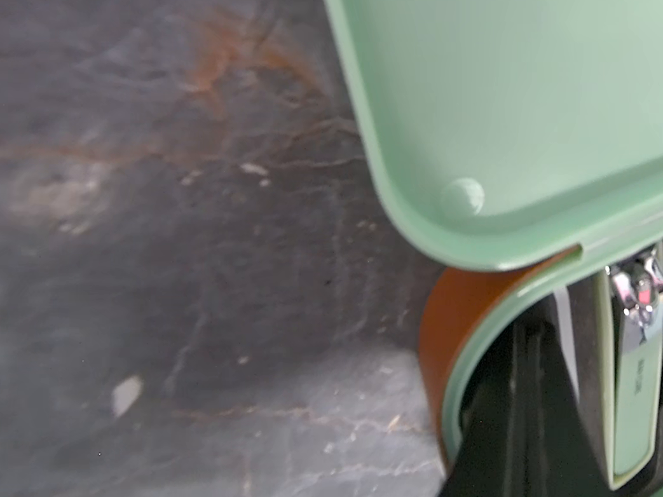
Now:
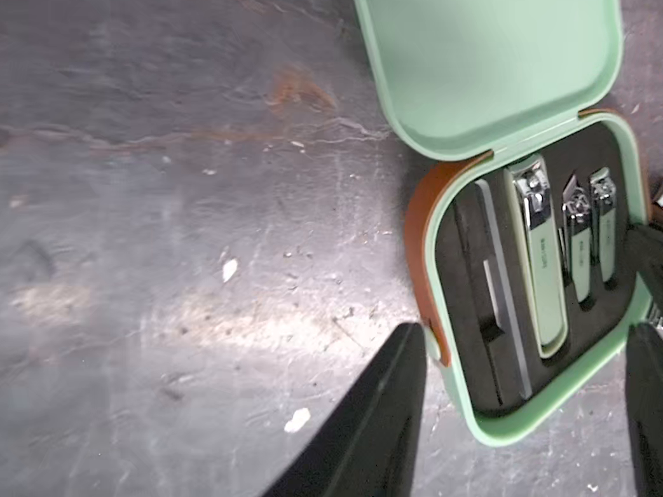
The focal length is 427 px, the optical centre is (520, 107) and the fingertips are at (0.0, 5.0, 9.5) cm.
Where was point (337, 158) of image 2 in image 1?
[334, 193]
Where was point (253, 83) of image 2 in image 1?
[148, 43]
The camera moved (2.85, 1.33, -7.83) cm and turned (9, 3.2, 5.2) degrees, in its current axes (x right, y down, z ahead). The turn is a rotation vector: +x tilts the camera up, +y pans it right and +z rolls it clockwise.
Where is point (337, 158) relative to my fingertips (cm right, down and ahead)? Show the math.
In image 1: (334, 193)
Lens distortion: small
Without the rotation = (334, 193) rotated by (-9, -3.2, -5.2) degrees = (307, 288)
Shift in y = 288 - 158 = 130 px
Pixels from centre = 288 - 107 = 181 px
Depth = (focal length × move down - pixels from centre × move ahead) / shift = (427 × 1.33 - 181 × (-7.83)) / 130 = (567.91 - (-1417.23)) / 130 = 1985.14 / 130 = 15.3 cm
Right of the camera = (x - centre x) × depth / focal length = (337 - 520) × 15.3 / 427 = -6.6 cm
Down from the camera = (y - centre y) × depth / focal length = (158 - 107) × 15.3 / 427 = 1.8 cm
Offset = (right, down, depth) - fingertips = (-6.6, 1.8, 15.3) - (0.0, 5.0, 9.5) = (-6.6, -3.2, 5.8) cm
Would the fingertips close on that exact spot? no
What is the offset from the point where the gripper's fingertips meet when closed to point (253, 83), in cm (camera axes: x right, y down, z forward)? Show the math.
In image 1: (148, 43)
Lens distortion: small
Without the rotation = (148, 43) rotated by (-9, -3.2, -5.2) degrees = (105, 145)
Shift in x = 105 - 253 = -148 px
Pixels from centre = 105 - 520 = -415 px
Depth = (focal length × move right - pixels from centre × move ahead) / shift = (427 × 2.85 - (-415) × (-7.83)) / (-148) = (1216.95 - 3249.45) / (-148) = -2032.5 / (-148) = 13.7 cm
Right of the camera = (x - centre x) × depth / focal length = (253 - 520) × 13.7 / 427 = -8.6 cm
Down from the camera = (y - centre y) × depth / focal length = (83 - 107) × 13.7 / 427 = -0.8 cm
Offset = (right, down, depth) - fingertips = (-8.6, -0.8, 13.7) - (0.0, 5.0, 9.5) = (-8.6, -5.8, 4.2) cm
Would the fingertips close on that exact spot? no
